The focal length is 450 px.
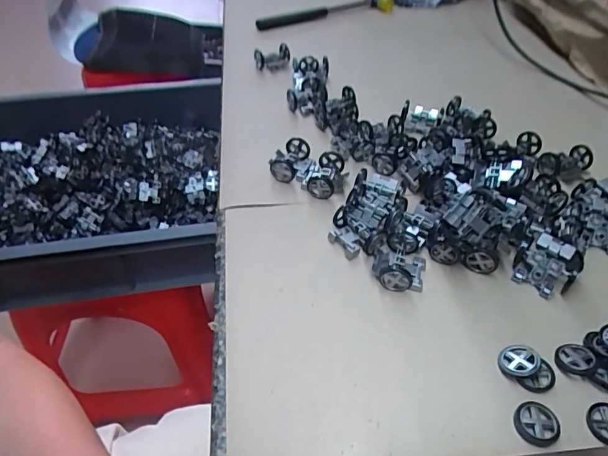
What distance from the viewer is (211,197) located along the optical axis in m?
0.746

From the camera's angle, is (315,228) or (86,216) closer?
(315,228)

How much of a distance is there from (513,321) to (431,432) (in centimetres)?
11.7

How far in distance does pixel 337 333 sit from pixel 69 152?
62.0cm

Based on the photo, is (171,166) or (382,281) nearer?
(382,281)

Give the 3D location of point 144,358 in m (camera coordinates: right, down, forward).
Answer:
(-0.429, 0.350, 1.219)

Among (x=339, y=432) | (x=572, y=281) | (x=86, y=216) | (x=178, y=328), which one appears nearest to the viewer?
(x=339, y=432)

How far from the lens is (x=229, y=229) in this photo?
435 mm

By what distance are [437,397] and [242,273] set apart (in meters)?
0.184

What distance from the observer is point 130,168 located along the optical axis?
0.749 metres

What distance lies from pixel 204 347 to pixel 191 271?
0.657 feet

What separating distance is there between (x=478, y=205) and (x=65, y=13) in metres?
1.301

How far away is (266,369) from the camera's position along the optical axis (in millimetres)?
330

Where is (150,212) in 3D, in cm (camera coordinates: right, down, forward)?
(-23.9, -2.4, 70.4)

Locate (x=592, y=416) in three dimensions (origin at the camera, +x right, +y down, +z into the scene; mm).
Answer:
(194, 127, 305)

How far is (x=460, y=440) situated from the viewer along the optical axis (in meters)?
0.298

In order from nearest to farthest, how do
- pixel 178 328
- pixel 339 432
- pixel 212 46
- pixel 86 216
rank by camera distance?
pixel 339 432 < pixel 86 216 < pixel 178 328 < pixel 212 46

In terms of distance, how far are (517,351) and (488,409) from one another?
0.169ft

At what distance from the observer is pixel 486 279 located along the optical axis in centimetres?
39.1

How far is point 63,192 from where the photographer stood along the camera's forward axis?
0.716 metres

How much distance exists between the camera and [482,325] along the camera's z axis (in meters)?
0.358

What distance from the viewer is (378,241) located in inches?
15.73

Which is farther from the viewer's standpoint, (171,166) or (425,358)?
(171,166)
